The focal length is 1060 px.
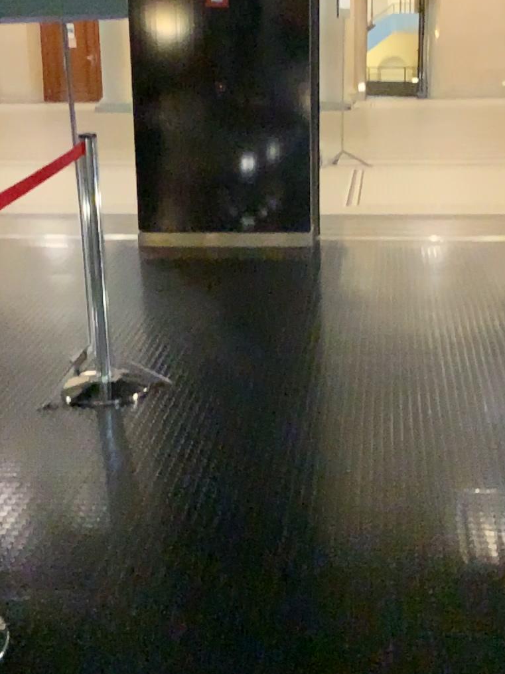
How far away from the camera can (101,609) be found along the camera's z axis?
9.01 feet

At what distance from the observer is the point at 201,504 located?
127 inches

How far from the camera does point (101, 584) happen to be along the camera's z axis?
9.34 feet

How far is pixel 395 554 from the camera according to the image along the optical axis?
297cm

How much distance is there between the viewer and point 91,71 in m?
3.91

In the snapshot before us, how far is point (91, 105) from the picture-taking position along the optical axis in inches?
156

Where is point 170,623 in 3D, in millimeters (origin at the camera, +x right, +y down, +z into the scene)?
(-203, 716, 2691)

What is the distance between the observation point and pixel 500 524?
10.2 feet

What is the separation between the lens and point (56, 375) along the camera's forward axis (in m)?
4.16

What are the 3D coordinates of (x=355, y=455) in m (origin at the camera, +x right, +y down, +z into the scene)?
(0.35, 0.40, 3.58)

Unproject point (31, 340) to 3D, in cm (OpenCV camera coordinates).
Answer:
(-87, 1, 421)

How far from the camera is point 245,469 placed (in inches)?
134
